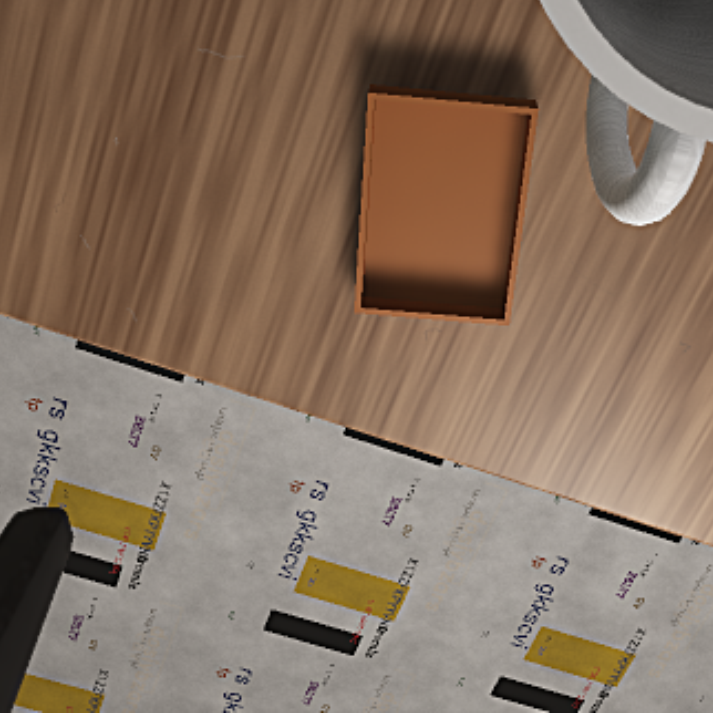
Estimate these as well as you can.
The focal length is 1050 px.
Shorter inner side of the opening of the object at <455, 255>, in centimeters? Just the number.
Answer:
4.2
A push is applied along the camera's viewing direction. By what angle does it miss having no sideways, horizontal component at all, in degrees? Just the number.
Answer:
28
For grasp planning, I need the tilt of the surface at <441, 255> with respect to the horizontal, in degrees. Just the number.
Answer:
0
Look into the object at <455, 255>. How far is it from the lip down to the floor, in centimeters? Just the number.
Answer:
0.8
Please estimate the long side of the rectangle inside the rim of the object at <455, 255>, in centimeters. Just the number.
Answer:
6.1
